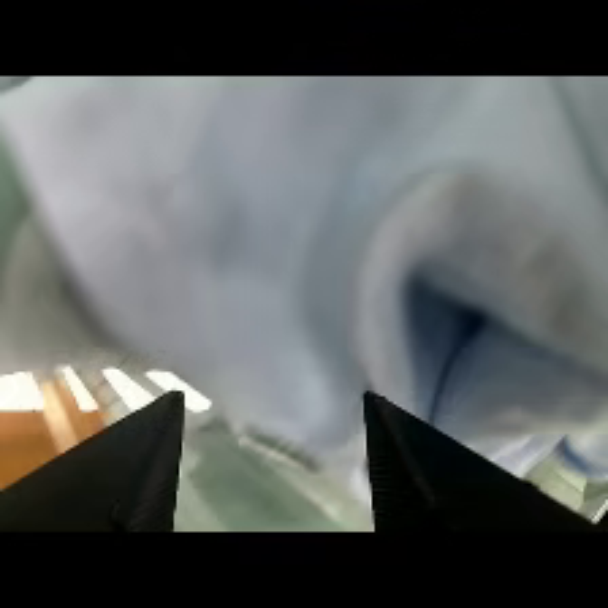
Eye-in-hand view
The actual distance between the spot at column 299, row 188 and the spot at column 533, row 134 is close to eleven centimetres.
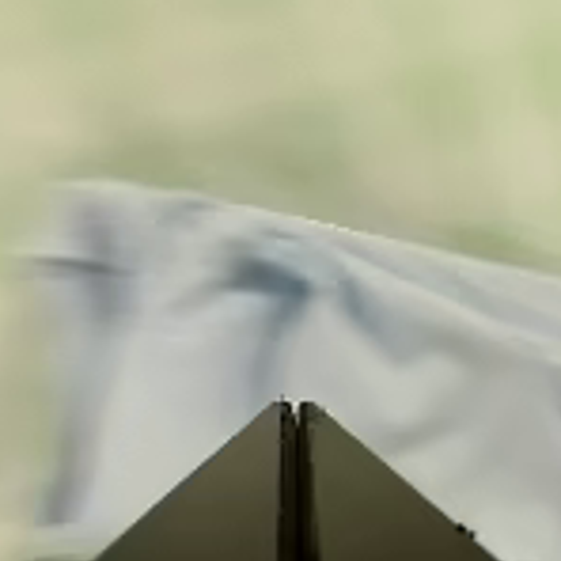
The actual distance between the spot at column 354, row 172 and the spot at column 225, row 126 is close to six centimetres.
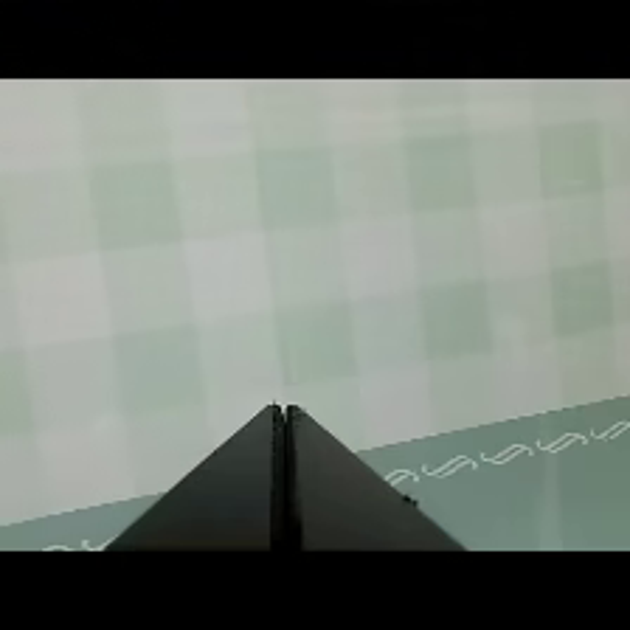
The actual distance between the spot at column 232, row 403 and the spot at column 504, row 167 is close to eighteen centimetres.
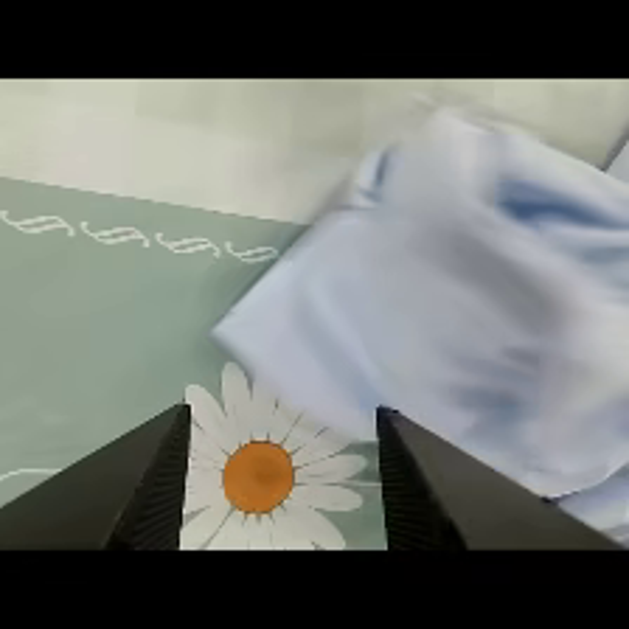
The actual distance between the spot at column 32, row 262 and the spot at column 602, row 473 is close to thirty-four centimetres.
